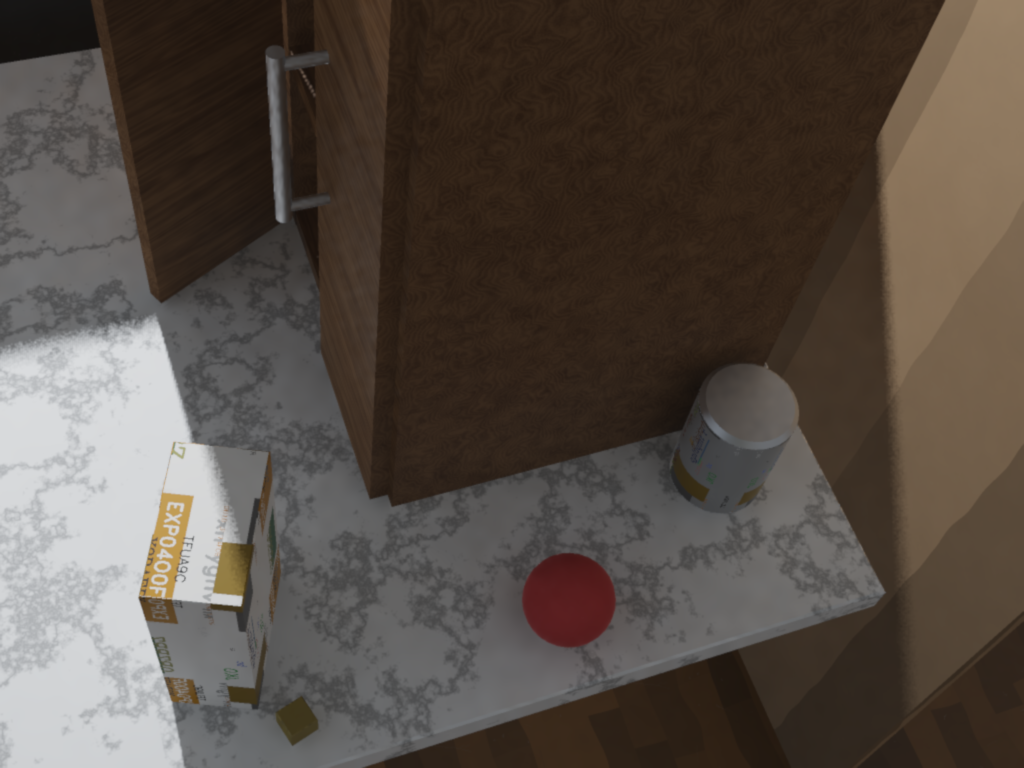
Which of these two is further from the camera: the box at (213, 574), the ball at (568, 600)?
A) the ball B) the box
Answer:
A
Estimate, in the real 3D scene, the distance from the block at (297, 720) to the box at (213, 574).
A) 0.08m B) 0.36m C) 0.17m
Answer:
C
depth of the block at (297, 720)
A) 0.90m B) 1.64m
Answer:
A
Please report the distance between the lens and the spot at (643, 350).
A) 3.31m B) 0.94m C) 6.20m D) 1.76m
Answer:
B
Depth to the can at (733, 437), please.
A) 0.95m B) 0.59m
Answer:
A
